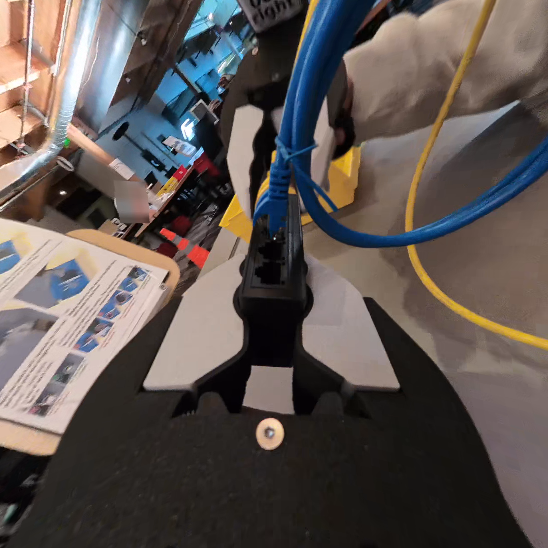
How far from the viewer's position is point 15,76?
10.739 ft

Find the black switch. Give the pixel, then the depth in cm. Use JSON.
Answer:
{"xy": [274, 298], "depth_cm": 8.0}

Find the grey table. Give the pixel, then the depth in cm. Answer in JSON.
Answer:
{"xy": [474, 281], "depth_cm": 21.4}

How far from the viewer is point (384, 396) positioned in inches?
2.35

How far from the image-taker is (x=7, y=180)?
402.0 centimetres

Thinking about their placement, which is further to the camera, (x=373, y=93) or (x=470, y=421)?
(x=373, y=93)

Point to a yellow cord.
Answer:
(409,207)

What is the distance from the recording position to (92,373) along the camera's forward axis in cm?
35.2

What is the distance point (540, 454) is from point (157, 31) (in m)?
7.623

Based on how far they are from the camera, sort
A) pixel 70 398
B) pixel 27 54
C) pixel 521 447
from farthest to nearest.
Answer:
pixel 27 54, pixel 70 398, pixel 521 447

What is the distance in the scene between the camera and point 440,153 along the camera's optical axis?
0.333 meters

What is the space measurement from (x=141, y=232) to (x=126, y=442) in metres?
3.262

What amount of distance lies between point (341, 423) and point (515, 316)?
0.220 m

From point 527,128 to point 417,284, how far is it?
224 millimetres

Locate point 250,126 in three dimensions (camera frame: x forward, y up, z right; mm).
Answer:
(173, 111, -18)

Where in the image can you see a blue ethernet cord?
(298,97)

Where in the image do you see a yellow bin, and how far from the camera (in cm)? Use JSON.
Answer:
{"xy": [344, 181], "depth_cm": 37.7}

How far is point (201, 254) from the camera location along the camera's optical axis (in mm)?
2060

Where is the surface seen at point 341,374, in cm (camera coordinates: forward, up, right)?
(6.4, -2.8, 1.9)

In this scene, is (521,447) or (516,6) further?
(516,6)

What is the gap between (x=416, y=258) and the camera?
0.240 metres

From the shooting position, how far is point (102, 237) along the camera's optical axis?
0.470 metres
